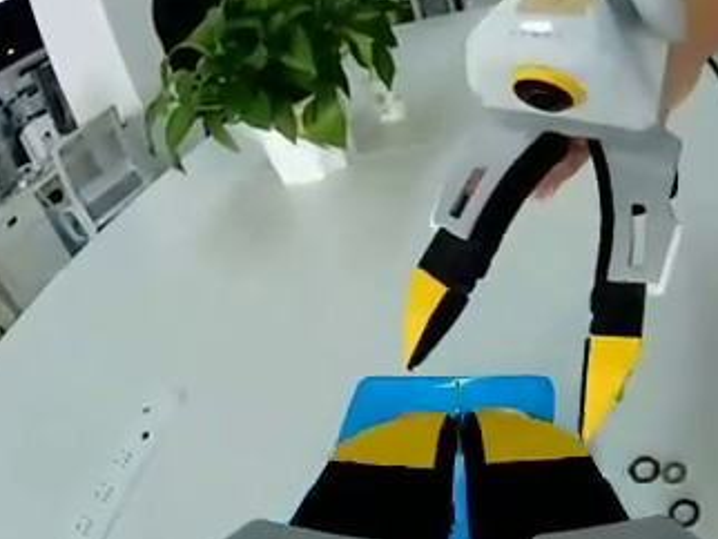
Q1. Checking: how far is the surface at (206, 337) from the surface at (235, 190), in centimeters?
A1. 38

Q2. Checking: how far is the surface at (531, 61) from the surface at (268, 326), in centimeters?
A2. 39

Q3. Checking: how far is the surface at (690, 312) from the surface at (609, 132), in centimeters?
A3. 20

Q4. Can you tell how far the surface at (206, 337) is from the camera, in centimeters?
A4. 49

Q5. what depth is the surface at (268, 326) at
Report lengths in centimeters.
A5. 47

Q6. camera to the surface at (609, 132) longer than camera to the surface at (690, 312)? Return a boolean.
A6. false

Q7. Checking: how far is the surface at (531, 61) from my camera right now, in centimeters?
A7. 13

Q8. How far back from the lens is the surface at (52, 228), in centimeters?
A8. 214

